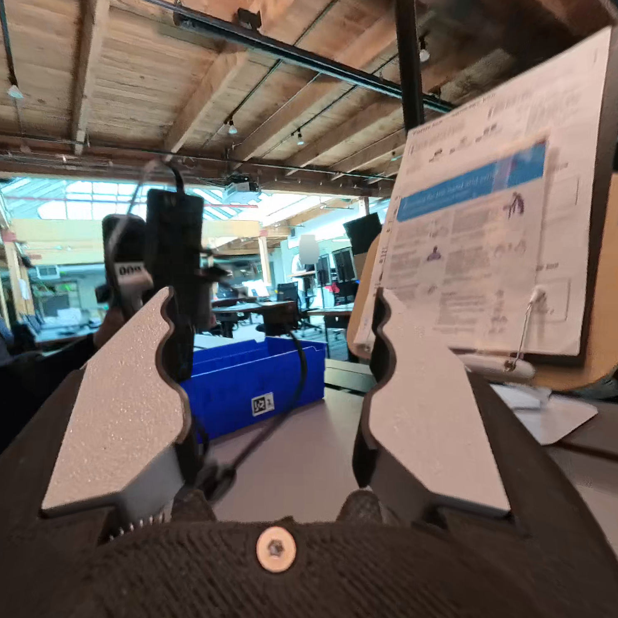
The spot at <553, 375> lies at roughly 1.2 ft from the camera.
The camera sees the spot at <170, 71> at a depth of 11.9 ft.
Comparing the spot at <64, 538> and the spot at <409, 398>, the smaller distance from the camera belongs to the spot at <64, 538>.
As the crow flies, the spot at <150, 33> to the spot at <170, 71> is 1.8 ft.
